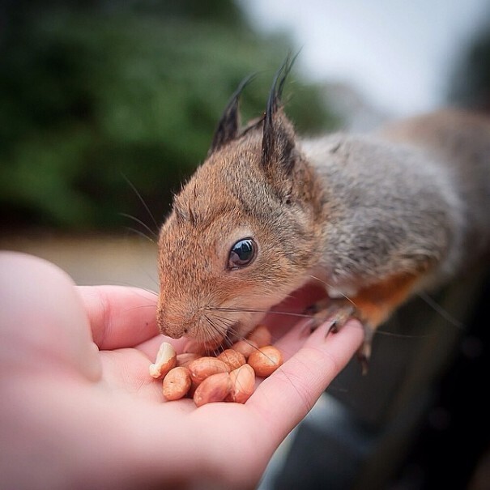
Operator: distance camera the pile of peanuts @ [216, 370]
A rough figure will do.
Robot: about 12 inches
